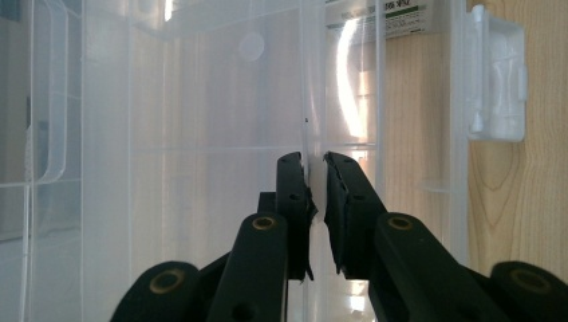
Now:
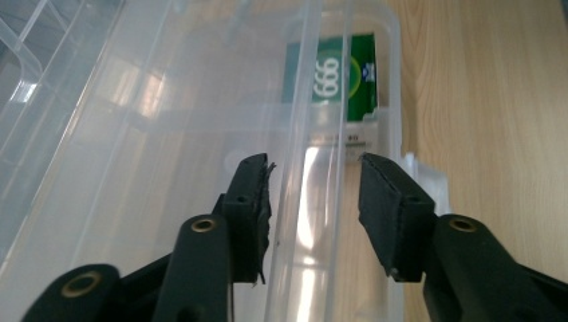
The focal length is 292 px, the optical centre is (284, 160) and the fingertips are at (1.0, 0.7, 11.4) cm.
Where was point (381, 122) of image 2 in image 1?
out of view
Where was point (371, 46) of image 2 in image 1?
out of view
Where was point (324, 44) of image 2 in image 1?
out of view
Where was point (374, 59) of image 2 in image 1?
out of view
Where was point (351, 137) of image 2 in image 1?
[396, 3]
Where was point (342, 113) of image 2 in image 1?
out of view
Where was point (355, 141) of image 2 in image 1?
[403, 7]
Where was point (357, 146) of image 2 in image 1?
[406, 13]
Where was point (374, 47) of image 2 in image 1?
out of view
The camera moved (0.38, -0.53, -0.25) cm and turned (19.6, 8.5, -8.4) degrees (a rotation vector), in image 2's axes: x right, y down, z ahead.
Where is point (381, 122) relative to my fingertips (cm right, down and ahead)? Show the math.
In image 1: out of view, so can't triangulate
Depth ≈ 20.7 cm
Right of the camera = (x − centre x) × depth ÷ focal length = (381 − 284) × 20.7 ÷ 292 = 6.9 cm
Down from the camera = (y − centre y) × depth ÷ focal length = (122 − 160) × 20.7 ÷ 292 = -2.7 cm
From the fingertips = (right, down, depth) − fingertips = (6.9, -2.7, 20.7) − (1.0, 0.7, 11.4) = (5.9, -3.4, 9.3) cm
If I closed now, would that point be between the fingertips? no
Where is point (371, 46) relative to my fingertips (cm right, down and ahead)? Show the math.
In image 1: out of view, so can't triangulate
Depth ≈ 23.0 cm
Right of the camera = (x − centre x) × depth ÷ focal length = (371 − 284) × 23.0 ÷ 292 = 6.9 cm
Down from the camera = (y − centre y) × depth ÷ focal length = (46 − 160) × 23.0 ÷ 292 = -9.0 cm
From the fingertips = (right, down, depth) − fingertips = (6.9, -9.0, 23.0) − (1.0, 0.7, 11.4) = (5.9, -9.7, 11.6) cm
If I closed now, would that point be between the fingertips? no
